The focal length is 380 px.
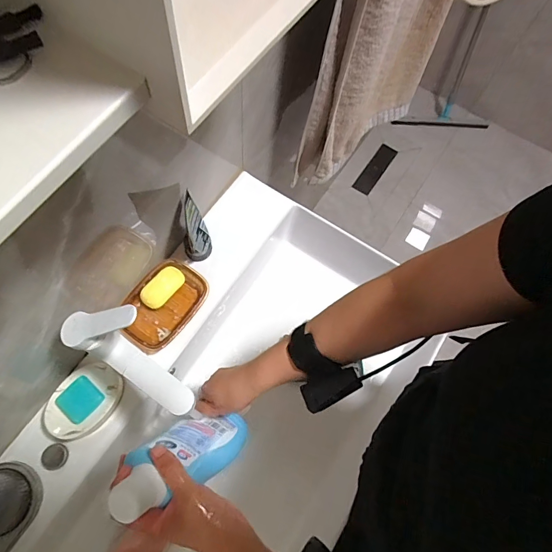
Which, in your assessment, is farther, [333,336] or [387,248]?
[387,248]

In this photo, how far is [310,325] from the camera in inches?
18.34

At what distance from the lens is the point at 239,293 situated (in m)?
0.78

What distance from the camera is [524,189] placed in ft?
6.16

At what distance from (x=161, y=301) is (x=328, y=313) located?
0.974 feet

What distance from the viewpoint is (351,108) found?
72.2cm

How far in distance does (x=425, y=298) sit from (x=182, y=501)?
325 millimetres

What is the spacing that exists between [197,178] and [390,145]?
136.2cm

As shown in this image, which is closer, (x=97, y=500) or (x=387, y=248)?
(x=97, y=500)

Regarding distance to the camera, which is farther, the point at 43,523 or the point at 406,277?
the point at 43,523

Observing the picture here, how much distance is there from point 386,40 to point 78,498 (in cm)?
84.5

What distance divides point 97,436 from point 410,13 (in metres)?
0.84

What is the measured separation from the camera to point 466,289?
0.37 meters

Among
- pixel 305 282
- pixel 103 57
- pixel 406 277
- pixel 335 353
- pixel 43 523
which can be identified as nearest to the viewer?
pixel 103 57

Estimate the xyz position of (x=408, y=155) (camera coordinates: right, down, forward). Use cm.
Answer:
(63.2, -57.0, 190.6)

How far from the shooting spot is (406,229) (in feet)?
6.16

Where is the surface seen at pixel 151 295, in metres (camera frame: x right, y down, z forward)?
(-0.203, 0.035, 0.619)

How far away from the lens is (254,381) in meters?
0.49

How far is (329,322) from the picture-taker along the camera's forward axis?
0.45 meters

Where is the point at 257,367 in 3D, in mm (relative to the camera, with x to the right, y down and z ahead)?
(-24, 119, 487)

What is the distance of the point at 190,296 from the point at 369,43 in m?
0.48

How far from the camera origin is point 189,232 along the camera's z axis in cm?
61.2

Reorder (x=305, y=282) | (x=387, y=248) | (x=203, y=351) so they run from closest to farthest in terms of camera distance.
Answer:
(x=203, y=351) → (x=305, y=282) → (x=387, y=248)
